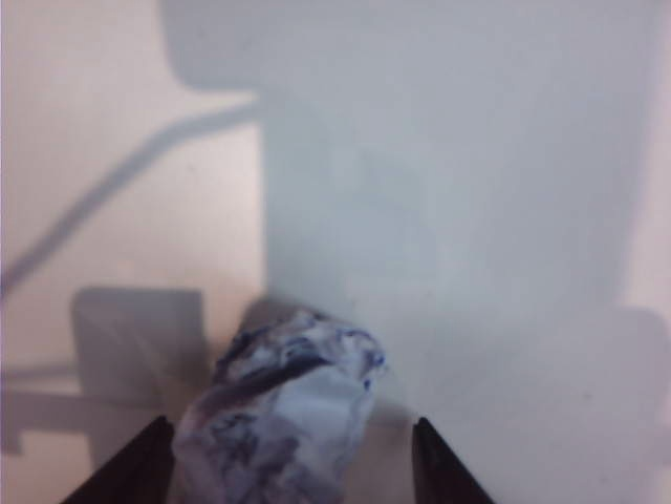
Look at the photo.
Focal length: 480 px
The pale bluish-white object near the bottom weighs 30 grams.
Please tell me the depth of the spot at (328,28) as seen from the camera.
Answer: About 89 millimetres from the camera.
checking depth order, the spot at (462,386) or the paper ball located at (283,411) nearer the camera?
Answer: It looks like the paper ball located at (283,411) is nearer.
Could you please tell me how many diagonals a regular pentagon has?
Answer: A regular pentagon has five diagonals.
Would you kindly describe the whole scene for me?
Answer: A pale bluish-white, wrinkled object sits near the bottom of the view, between two dark tips. Behind it is a plain, light surface with large soft grey shadows across it. The picture is rather blurry.
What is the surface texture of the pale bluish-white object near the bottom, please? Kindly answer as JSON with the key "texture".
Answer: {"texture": "crumpled"}
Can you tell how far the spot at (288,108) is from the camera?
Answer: It's roughly 93 millimetres from the lens.
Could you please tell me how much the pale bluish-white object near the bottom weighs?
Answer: 30 grams
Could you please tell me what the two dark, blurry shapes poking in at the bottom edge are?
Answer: The gripper's fingertips
